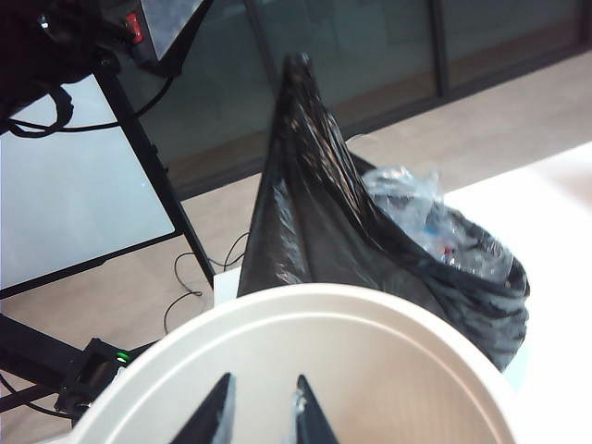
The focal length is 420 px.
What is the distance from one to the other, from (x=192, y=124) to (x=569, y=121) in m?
2.162

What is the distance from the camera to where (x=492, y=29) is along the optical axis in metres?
2.616

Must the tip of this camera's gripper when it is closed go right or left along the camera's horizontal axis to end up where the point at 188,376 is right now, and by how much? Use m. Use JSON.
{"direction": "left", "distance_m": 0.067}

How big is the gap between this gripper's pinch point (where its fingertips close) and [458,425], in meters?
0.173

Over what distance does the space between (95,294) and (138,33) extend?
2016 millimetres

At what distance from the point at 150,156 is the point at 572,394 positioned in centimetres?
82.8

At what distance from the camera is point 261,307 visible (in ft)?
0.951

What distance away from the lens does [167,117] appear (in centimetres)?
272.7

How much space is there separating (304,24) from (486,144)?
1.287 metres

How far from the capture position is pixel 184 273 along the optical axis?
6.510ft

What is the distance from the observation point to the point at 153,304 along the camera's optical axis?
1.847 meters

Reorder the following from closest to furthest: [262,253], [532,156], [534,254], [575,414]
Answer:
1. [262,253]
2. [575,414]
3. [534,254]
4. [532,156]

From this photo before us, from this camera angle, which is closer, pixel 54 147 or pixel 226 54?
pixel 54 147

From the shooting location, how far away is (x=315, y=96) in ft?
0.903

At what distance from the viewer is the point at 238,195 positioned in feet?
8.903

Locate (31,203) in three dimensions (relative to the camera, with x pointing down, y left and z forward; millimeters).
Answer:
(-37, 592, 929)

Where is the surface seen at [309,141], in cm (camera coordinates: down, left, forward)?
(-5.3, -0.5, 28.0)

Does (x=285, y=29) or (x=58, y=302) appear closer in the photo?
(x=58, y=302)

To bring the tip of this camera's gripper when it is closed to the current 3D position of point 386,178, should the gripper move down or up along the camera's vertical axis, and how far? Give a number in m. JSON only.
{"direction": "up", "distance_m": 0.076}

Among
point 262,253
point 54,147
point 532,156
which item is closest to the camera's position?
point 262,253

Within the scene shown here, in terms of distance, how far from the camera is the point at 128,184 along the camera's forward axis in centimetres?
93.9

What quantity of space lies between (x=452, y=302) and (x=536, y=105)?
8.076ft

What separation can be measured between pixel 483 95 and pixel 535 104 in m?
0.356

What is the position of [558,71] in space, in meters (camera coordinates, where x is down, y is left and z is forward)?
(-0.924, -1.592, 2.617)

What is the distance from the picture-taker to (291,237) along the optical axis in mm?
319

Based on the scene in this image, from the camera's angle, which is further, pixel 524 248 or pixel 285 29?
pixel 285 29

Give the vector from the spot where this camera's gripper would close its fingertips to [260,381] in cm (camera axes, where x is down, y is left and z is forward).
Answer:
(7.9, 2.1, 20.9)
